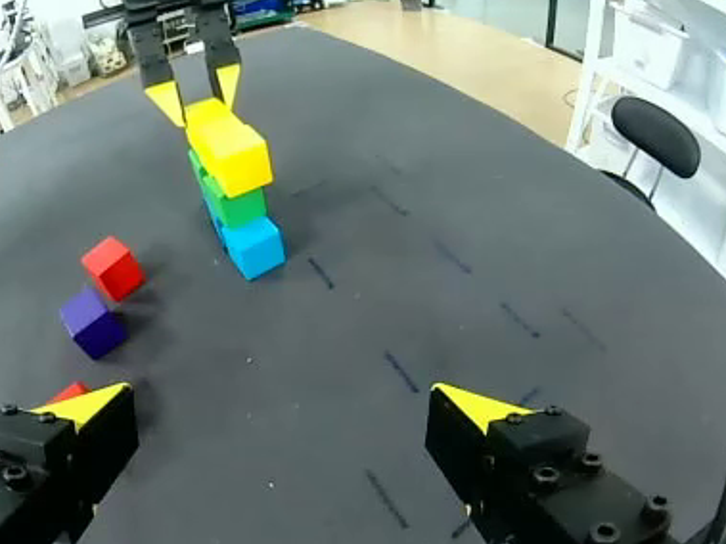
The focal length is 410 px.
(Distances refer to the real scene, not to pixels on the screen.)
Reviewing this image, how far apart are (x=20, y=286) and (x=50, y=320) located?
68 millimetres

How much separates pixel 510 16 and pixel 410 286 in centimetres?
392.4

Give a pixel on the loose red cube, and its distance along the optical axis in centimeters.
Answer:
(110, 265), 23.5 centimeters

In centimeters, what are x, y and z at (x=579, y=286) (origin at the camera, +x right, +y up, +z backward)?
(15.6, -1.2, -26.2)

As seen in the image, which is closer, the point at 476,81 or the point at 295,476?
the point at 295,476

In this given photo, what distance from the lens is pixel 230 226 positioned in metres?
0.25

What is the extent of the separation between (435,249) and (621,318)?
0.15 m

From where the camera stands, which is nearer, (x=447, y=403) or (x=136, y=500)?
(x=447, y=403)

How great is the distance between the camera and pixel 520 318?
0.24 m

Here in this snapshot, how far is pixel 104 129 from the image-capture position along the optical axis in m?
0.44

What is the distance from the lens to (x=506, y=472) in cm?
6.9

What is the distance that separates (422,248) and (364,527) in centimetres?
18.8

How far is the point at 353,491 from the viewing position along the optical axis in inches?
6.97

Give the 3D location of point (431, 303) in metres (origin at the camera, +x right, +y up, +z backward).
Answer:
(0.044, -0.020, -0.254)

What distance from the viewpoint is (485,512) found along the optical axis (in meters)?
0.07

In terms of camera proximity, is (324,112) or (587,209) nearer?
(587,209)

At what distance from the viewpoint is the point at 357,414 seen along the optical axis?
0.20 metres

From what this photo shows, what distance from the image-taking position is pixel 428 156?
0.37 meters
